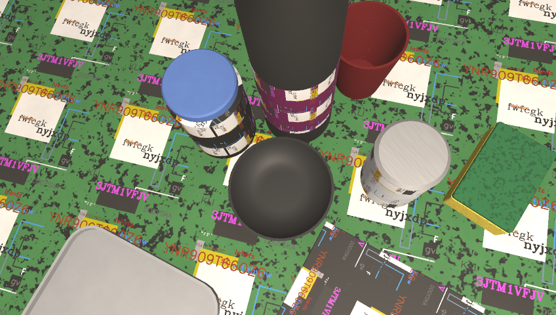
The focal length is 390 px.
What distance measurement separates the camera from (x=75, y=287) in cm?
47.1

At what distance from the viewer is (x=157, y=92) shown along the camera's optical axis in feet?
1.78

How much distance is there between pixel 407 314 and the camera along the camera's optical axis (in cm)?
41.8

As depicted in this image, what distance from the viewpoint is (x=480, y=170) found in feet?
1.45

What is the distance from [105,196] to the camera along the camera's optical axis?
504 millimetres

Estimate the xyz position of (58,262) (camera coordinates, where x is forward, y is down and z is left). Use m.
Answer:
(0.477, 0.128, 0.268)

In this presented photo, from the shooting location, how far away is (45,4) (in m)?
0.60

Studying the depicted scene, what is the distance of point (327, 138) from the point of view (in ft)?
1.66

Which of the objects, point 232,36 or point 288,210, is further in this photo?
point 232,36

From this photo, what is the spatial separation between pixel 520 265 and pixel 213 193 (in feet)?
1.22

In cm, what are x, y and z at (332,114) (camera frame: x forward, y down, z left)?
(51.4, -5.7, -7.2)

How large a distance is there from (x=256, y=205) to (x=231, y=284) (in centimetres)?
9.8

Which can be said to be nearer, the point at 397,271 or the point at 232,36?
the point at 397,271

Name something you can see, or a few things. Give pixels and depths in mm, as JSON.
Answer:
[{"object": "cup", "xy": [370, 47], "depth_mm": 503}, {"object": "bowl", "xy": [280, 189], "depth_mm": 487}, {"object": "jar", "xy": [209, 102], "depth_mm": 379}, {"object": "can", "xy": [404, 163], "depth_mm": 378}]

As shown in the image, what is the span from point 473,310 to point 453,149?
7.41 inches

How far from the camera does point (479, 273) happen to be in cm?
44.7

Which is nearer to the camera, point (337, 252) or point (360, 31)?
point (337, 252)

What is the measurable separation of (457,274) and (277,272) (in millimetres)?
207
